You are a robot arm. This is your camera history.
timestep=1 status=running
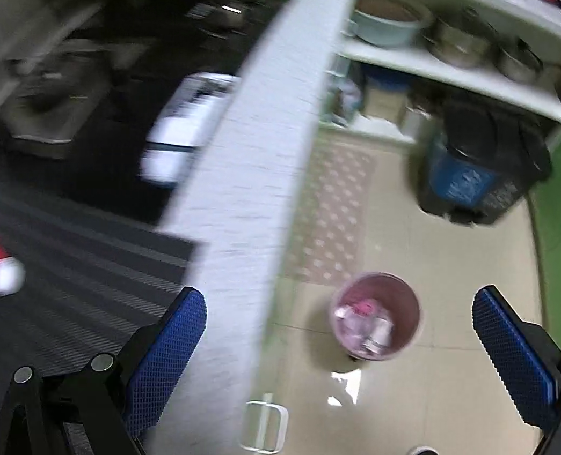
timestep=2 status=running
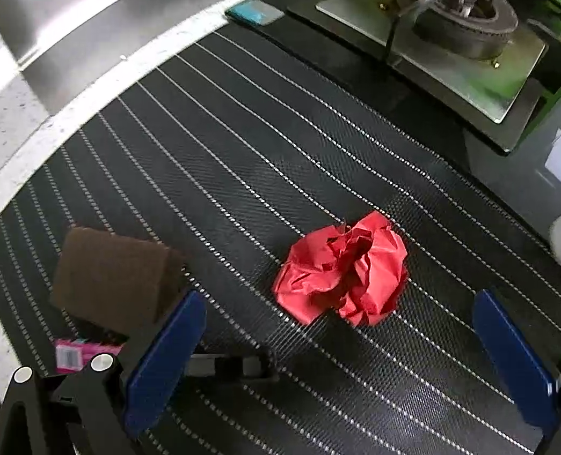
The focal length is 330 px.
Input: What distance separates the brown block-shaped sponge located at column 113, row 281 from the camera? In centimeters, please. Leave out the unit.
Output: 15.2
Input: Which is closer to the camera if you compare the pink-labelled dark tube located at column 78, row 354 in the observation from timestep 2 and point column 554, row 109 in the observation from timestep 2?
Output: pink-labelled dark tube located at column 78, row 354 in the observation from timestep 2
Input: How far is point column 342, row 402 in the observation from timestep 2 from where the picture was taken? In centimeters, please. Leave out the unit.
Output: 15.1
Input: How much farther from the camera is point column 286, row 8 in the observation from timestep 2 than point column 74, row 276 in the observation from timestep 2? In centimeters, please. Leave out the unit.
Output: 9.3
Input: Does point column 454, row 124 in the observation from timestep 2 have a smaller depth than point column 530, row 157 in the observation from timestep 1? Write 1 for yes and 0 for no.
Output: 1
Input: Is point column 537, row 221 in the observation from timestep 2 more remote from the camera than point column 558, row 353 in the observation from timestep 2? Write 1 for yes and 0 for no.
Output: 1
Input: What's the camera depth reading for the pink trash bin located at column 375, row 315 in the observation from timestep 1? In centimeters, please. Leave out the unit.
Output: 86.2
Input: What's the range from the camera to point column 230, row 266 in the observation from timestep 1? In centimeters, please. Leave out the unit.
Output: 24.1
